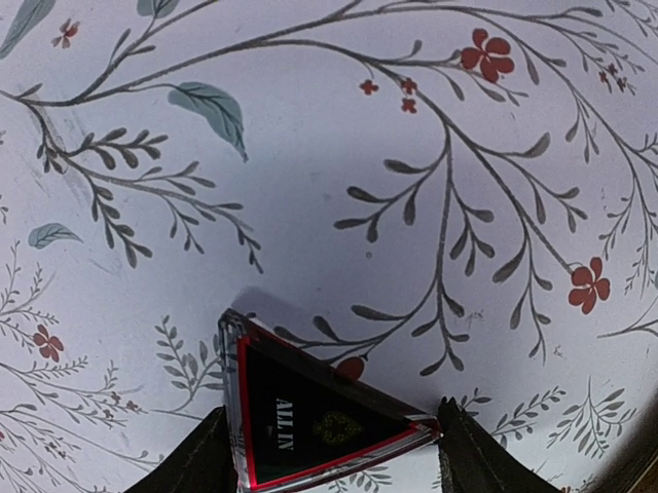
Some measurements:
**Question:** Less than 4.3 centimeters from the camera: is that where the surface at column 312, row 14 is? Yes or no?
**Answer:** No.

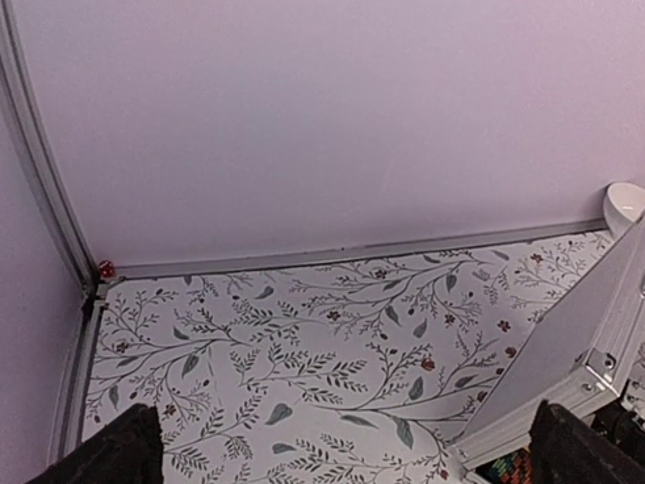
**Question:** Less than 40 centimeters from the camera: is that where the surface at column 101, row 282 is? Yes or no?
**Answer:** No.

